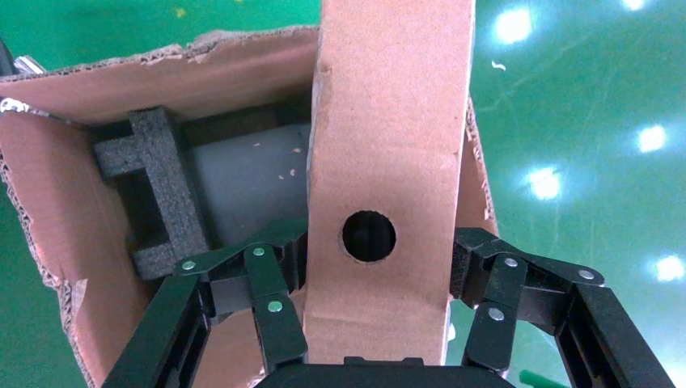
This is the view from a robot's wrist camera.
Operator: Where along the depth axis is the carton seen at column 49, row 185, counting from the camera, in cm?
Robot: 31.3 centimetres.
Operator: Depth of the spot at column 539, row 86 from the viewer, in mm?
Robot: 627 millimetres.
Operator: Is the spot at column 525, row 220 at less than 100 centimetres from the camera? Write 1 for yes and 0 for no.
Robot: 1
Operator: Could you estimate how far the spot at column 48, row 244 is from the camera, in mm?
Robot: 294 millimetres.
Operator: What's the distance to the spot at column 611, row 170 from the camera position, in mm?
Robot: 692 millimetres.
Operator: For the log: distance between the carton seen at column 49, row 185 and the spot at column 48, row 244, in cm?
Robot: 5.6 centimetres.
